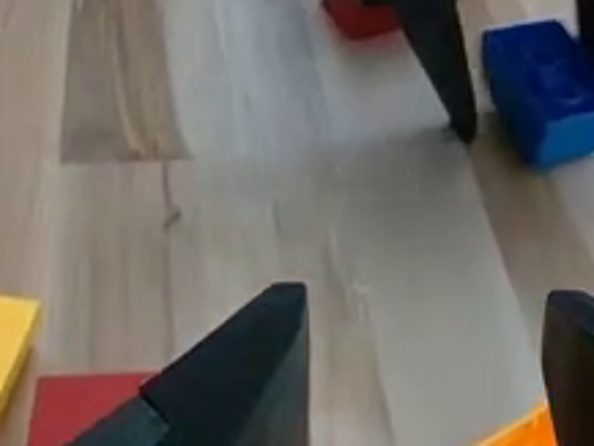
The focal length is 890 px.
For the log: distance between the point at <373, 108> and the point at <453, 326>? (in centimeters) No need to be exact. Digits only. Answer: 9
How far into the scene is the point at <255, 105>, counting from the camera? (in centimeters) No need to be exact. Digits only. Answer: 30
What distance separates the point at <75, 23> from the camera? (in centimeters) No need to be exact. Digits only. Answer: 33
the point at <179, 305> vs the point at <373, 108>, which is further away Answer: point at <373, 108>
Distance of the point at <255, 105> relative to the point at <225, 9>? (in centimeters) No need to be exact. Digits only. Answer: 6
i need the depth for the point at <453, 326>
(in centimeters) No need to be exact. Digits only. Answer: 25
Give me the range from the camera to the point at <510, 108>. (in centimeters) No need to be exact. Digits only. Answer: 29
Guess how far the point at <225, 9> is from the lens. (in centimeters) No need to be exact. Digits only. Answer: 34
